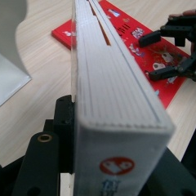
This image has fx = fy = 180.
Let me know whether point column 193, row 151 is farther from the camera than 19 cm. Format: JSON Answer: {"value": true}
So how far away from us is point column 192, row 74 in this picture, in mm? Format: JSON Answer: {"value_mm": 294}
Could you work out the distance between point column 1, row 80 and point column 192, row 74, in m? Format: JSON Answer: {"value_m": 0.294}
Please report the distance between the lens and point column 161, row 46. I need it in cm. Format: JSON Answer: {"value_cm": 38.9}
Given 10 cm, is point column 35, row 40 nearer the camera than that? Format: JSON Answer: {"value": false}
